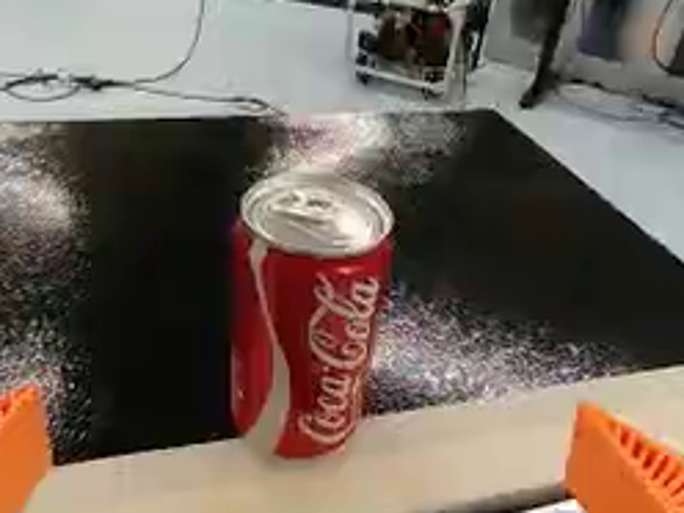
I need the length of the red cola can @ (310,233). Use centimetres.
approx. 11.4 centimetres
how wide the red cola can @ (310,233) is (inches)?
approx. 2.1 inches
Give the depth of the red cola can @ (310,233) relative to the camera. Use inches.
approx. 8.9 inches
